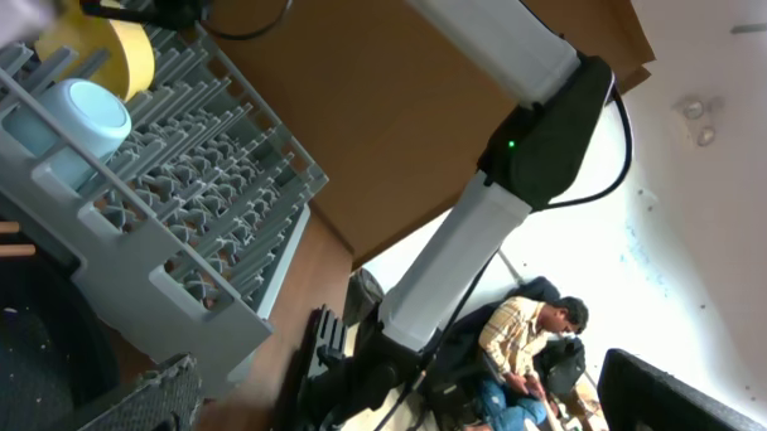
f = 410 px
You're trying to reach the light blue cup. Move left or right?
left

up or down in the picture so the gripper points at the light blue cup
up

In the direction the gripper is pointing, how far off is the light blue cup?
approx. 26.0 cm

